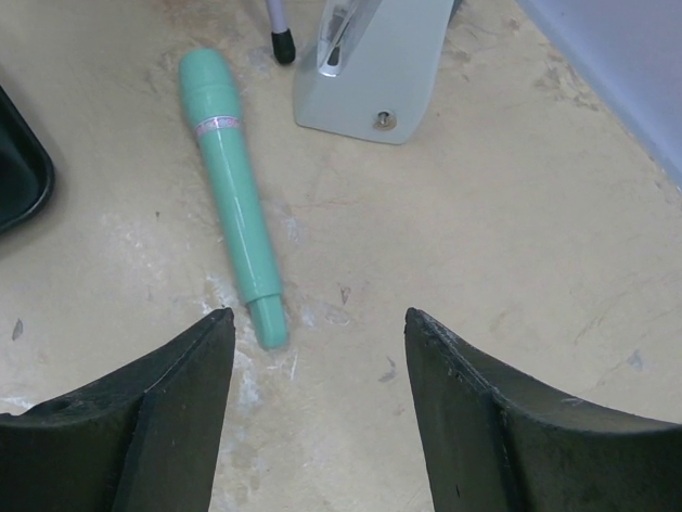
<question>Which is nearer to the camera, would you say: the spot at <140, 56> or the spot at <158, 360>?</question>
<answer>spot at <158, 360></answer>
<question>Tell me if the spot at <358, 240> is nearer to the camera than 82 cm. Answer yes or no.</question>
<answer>yes</answer>
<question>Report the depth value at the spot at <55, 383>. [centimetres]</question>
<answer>31.3</answer>
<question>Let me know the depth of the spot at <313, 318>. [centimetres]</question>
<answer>36.8</answer>
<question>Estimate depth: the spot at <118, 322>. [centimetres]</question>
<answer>33.3</answer>
